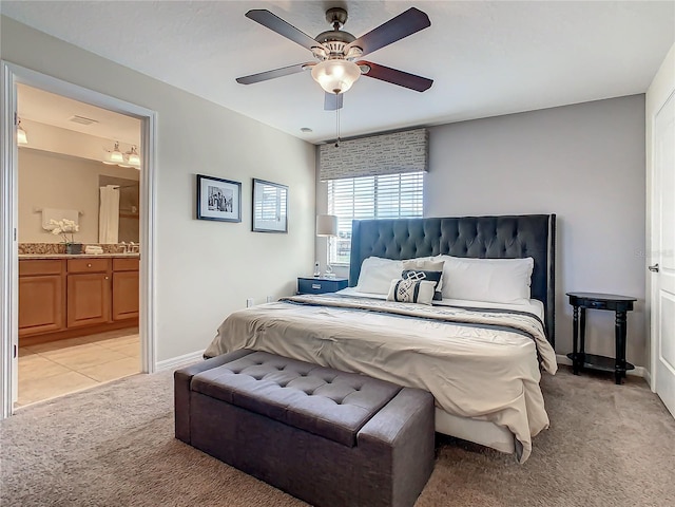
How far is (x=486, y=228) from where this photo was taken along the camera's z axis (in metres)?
3.81

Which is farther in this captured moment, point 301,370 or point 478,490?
point 301,370

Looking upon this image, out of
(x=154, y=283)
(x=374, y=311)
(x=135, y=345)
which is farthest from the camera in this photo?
(x=135, y=345)

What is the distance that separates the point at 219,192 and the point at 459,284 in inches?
100.0

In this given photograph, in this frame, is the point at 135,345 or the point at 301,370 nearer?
the point at 301,370

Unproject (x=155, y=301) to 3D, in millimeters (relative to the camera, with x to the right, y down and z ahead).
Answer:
(-1592, 420, 3221)

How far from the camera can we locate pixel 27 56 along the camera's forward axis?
244 centimetres

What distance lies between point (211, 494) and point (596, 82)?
13.1 feet

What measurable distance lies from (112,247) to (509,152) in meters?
5.33

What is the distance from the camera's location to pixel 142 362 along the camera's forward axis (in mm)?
3191

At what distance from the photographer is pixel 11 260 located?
241cm

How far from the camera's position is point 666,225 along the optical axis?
8.66 feet

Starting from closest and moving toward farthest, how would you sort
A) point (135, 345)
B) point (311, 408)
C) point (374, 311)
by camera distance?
1. point (311, 408)
2. point (374, 311)
3. point (135, 345)

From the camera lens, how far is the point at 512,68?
9.40 ft

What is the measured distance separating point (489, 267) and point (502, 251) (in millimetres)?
420

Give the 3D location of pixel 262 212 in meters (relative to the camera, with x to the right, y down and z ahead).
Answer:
(-0.88, -0.47, 4.30)

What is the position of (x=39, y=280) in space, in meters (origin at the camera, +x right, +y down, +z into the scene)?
(-3.19, 0.29, 3.94)

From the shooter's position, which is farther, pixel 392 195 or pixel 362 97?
pixel 392 195

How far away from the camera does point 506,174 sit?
3879 millimetres

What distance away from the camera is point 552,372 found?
7.27 feet

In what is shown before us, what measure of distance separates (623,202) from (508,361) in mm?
2624

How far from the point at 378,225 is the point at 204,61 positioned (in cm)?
250

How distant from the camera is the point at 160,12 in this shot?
7.33ft
